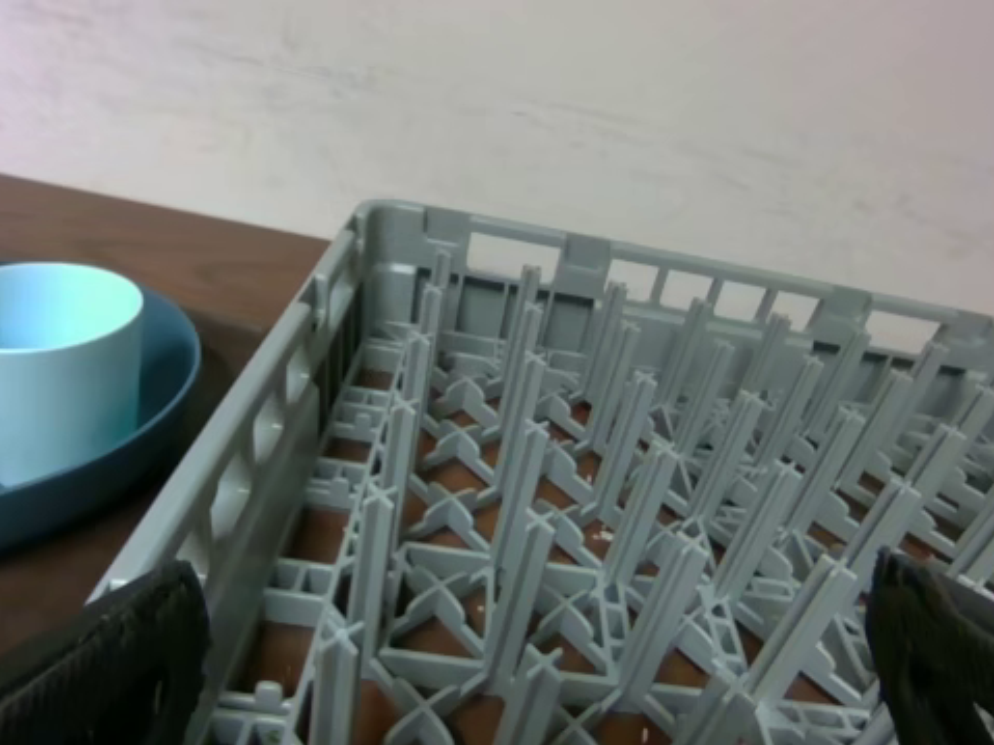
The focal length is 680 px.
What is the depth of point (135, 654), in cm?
8.1
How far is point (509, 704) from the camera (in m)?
0.245
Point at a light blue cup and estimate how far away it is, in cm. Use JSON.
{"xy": [25, 324], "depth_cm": 29.2}
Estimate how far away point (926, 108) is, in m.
0.529
